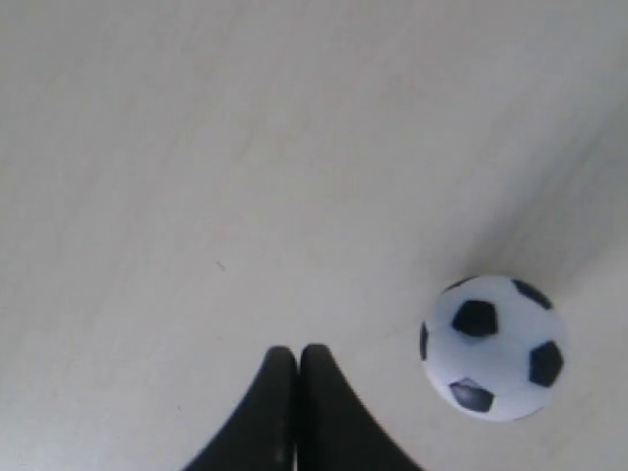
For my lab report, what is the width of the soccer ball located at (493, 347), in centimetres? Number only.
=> 3.2
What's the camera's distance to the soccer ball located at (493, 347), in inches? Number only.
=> 5.0
